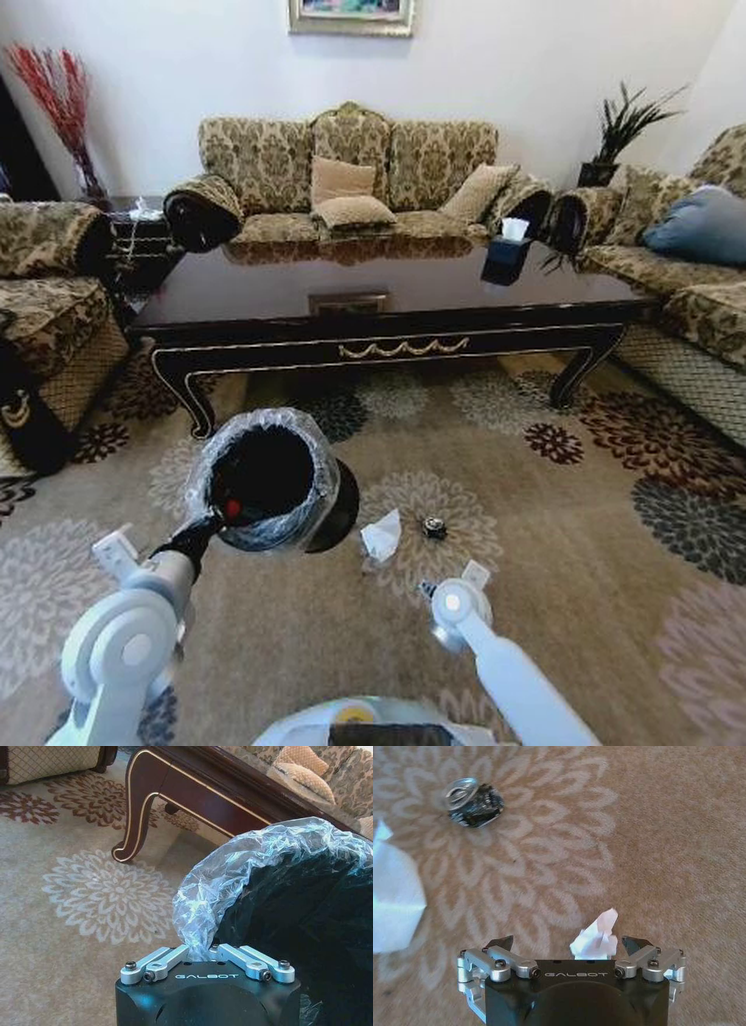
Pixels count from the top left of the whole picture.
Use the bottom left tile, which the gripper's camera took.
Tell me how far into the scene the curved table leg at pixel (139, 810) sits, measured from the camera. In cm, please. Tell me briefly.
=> It's about 77.9 centimetres away.
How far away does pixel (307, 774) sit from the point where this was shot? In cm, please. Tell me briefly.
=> Its depth is about 172.0 centimetres.
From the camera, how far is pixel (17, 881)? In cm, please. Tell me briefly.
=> 64.3 centimetres, roughly.
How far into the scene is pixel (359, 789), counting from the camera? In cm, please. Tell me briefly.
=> It's roughly 210.8 centimetres from the lens.
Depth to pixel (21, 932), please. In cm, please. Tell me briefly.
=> It's about 55.1 centimetres away.
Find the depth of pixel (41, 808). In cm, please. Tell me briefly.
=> The depth is 92.4 centimetres.
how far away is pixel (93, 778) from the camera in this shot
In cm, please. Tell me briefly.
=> About 134.6 centimetres from the camera.
